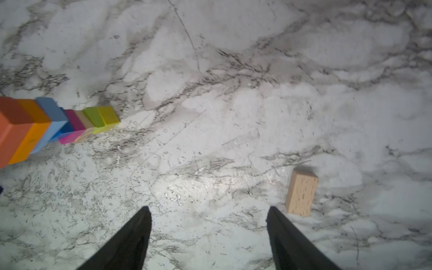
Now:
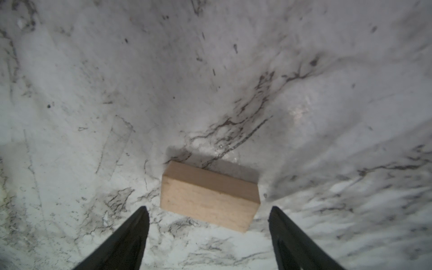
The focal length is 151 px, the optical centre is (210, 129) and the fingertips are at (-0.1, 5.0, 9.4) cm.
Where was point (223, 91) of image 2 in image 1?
[302, 143]
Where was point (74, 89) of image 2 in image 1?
[248, 111]
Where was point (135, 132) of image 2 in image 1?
[259, 138]
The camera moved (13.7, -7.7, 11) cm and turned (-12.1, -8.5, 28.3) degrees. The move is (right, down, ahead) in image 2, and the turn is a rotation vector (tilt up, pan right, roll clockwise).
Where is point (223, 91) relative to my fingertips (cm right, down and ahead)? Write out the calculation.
In image 1: (302, 143)
Lens distortion: small
Corrected for the turn = (302, 143) rotated by (12.1, 8.5, -28.3) degrees = (326, 54)
Shift in x = 326 − 223 = 103 px
Pixels from centre = 326 − 210 = 116 px
Depth = (focal length × move right − pixels from centre × move ahead) / shift = (151 × 13.7 − 116 × 11) / 103 = (2068.7 − 1276) / 103 = 792.7 / 103 = 7.7 cm
Right of the camera = (x − centre x) × depth / focal length = (223 − 210) × 7.7 / 151 = 0.7 cm
Down from the camera = (y − centre y) × depth / focal length = (91 − 129) × 7.7 / 151 = -1.9 cm
Offset = (right, down, depth) − fingertips = (0.7, -1.9, 7.7) − (-0.1, 5.0, 9.4) = (0.8, -6.9, -1.7) cm
Would the fingertips close on that exact spot? no
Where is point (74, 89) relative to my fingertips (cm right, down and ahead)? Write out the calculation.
In image 1: (248, 111)
Lens distortion: small
Corrected for the turn = (248, 111) rotated by (12.1, 8.5, -28.3) degrees = (252, 53)
Shift in x = 252 − 74 = 178 px
Pixels from centre = 252 − 210 = 42 px
Depth = (focal length × move right − pixels from centre × move ahead) / shift = (151 × 13.7 − 42 × 11) / 178 = (2068.7 − 462) / 178 = 1606.7 / 178 = 9.0 cm
Right of the camera ≈ -8.1 cm
Down from the camera ≈ -2.2 cm
Offset = (right, down, depth) − fingertips = (-8.1, -2.2, 9.0) − (-0.1, 5.0, 9.4) = (-8.0, -7.2, -0.4) cm
Would the fingertips close on that exact spot? no
